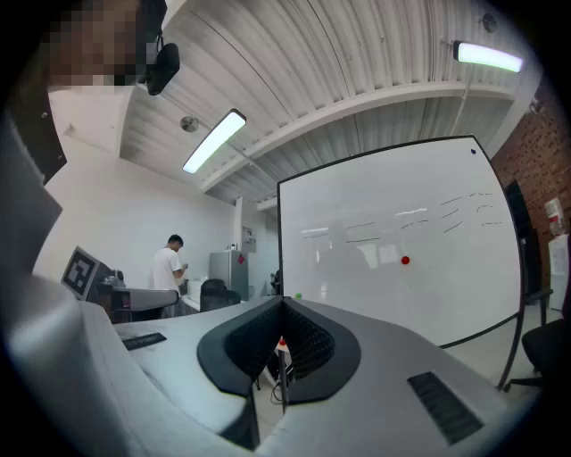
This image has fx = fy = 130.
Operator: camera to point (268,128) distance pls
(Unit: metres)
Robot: 1.780m.
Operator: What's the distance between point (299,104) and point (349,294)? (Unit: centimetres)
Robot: 213.2cm.
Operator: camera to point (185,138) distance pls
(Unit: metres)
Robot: 1.645m.
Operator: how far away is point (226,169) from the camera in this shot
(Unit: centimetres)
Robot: 232.1cm.
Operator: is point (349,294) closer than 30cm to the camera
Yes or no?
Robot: No.
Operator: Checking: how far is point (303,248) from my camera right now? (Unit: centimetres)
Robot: 69.9cm.
